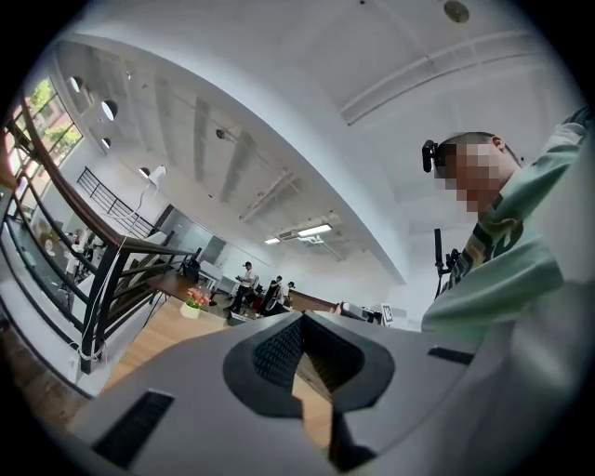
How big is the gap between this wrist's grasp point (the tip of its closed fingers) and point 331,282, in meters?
4.312

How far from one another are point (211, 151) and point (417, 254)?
6.144 m

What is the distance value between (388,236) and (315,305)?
3.210 metres

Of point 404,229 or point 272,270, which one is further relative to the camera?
point 272,270

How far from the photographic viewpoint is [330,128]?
1366 millimetres

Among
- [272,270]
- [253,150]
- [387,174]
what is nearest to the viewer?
[387,174]

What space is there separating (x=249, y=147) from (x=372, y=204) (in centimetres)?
288.3

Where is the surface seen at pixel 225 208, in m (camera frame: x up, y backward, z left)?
(1.489, -6.053, 3.526)

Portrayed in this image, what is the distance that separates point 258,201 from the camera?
4171mm

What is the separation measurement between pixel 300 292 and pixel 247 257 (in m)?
2.992

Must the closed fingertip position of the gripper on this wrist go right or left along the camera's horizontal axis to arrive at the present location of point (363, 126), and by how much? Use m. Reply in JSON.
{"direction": "right", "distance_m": 0.860}

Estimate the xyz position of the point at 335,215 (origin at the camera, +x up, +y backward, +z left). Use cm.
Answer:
(63.3, -344.3, -86.1)

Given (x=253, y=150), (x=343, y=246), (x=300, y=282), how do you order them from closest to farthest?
(x=253, y=150) < (x=343, y=246) < (x=300, y=282)

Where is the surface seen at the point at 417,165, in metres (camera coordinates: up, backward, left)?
(1.152, -1.648, -1.805)

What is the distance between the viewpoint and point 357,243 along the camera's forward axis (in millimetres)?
3776

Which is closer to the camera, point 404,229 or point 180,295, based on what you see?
point 180,295

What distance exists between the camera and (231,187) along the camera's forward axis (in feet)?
15.041

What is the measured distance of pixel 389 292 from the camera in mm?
2514

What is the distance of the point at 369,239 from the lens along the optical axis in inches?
65.09

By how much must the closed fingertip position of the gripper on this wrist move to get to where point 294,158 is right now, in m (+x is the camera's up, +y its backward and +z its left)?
(0.737, -0.964, 0.062)

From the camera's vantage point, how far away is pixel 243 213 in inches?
236.93

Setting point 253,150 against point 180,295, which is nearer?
point 180,295

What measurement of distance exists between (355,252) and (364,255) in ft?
1.110

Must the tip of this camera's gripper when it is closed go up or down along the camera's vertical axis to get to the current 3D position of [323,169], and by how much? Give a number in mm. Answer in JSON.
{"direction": "up", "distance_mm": 686}

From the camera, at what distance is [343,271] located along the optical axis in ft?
13.181

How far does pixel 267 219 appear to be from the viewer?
5.419 m

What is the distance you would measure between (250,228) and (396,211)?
604.8 centimetres
